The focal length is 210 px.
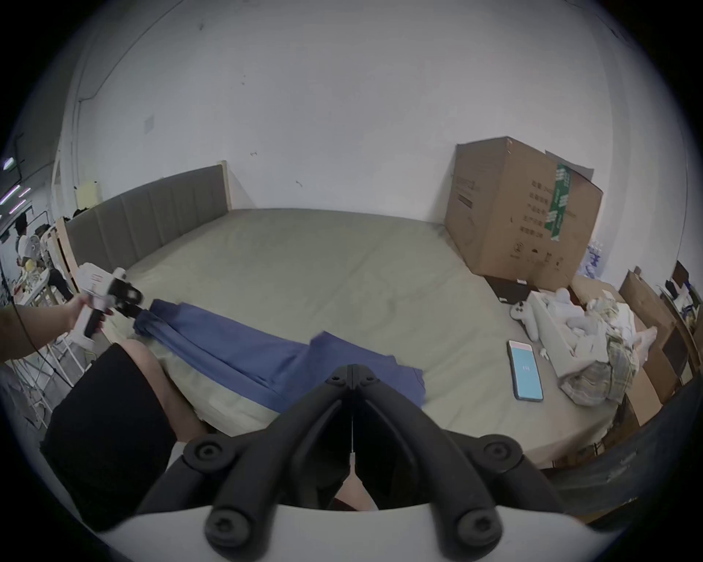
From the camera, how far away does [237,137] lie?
1.08 metres

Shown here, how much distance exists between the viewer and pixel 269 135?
1064mm

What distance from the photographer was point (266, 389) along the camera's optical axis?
0.984 feet

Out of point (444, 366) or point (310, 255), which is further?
point (310, 255)

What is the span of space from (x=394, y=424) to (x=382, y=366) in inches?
12.01

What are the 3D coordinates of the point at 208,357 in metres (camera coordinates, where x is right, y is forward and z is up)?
(-0.282, 0.331, -0.151)

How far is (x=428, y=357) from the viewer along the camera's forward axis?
0.39 meters

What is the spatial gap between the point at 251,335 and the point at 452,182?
1.25 metres

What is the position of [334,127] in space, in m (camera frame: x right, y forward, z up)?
(-0.102, 0.999, 0.900)

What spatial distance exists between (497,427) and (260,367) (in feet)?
1.45

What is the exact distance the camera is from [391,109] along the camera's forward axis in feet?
2.91

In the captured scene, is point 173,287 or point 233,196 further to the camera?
point 233,196

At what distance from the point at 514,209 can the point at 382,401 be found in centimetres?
76.0

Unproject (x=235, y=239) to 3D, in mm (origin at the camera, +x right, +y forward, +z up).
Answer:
(-529, 841, 189)

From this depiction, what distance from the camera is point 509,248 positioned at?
0.60m

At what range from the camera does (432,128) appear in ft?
2.96

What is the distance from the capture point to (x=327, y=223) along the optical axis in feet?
3.41

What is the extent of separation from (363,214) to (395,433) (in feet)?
4.05

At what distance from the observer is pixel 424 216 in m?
1.20

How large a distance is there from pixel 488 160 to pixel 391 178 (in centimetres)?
62.7

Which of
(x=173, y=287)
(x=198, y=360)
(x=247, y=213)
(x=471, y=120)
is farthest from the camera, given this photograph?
(x=247, y=213)

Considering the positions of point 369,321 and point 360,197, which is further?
point 360,197

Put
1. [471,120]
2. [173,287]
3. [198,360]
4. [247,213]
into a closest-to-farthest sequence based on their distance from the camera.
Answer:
[198,360], [173,287], [471,120], [247,213]
